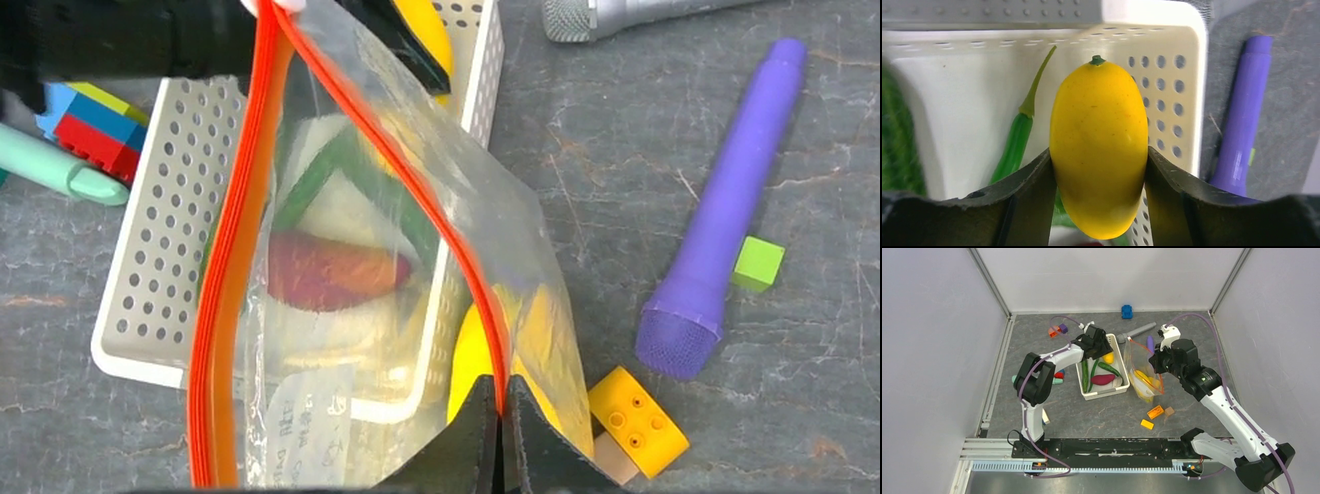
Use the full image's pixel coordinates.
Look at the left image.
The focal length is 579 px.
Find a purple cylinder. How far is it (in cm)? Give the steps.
Pixel: (726, 224)
Opposite edges: (659, 372), (803, 66)
Size in pixels = sqrt((803 - 659)^2 + (372 - 66)^2) = 338 px
Actual size: about 22.0 cm
Depth = focal length * actual size / size in pixels = 579 * 22.0 / 338 = 37.7 cm
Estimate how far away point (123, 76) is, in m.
0.242
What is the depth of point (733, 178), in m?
0.355
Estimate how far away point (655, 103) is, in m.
0.404
